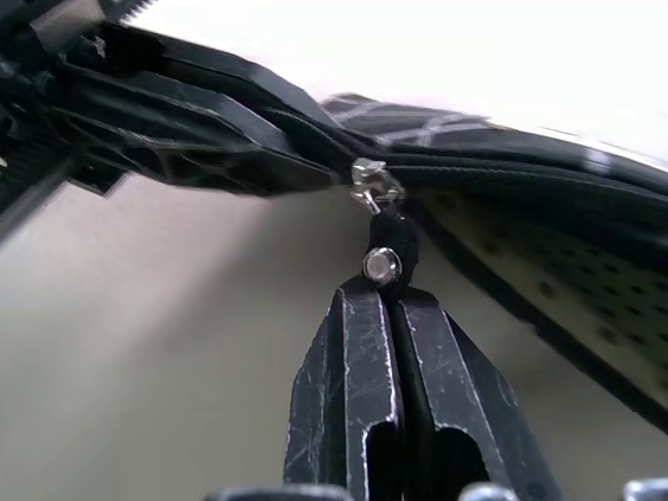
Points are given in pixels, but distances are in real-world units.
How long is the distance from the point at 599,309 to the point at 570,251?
1.4 cm

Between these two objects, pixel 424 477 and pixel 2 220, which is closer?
pixel 424 477

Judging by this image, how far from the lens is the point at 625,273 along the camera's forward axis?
8.3 centimetres

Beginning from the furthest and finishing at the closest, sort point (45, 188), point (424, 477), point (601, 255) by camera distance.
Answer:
point (45, 188) > point (601, 255) > point (424, 477)

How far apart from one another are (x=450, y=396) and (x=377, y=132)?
0.057 m

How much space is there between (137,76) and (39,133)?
0.029 m

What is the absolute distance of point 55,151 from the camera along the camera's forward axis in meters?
0.116

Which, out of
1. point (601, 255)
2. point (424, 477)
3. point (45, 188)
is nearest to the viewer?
point (424, 477)

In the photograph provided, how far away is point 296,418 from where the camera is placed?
0.203ft

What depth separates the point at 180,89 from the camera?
0.106 meters

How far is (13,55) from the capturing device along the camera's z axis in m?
0.098

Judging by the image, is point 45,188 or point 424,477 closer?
point 424,477

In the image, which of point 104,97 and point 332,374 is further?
point 104,97

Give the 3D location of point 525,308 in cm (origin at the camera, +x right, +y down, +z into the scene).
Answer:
(4.1, 1.2, 9.9)

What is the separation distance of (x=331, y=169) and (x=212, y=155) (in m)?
0.028

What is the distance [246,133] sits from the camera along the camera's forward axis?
10.1 cm

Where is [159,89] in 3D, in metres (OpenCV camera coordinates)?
(-0.040, -0.037, 0.107)

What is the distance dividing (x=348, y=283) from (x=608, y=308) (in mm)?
51

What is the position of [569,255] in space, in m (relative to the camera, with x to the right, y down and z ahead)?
(0.044, 0.001, 0.087)

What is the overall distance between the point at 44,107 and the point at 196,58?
3.6cm

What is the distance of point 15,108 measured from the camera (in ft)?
0.353

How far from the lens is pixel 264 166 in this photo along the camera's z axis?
10.3 cm

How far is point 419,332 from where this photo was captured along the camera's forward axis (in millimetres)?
72
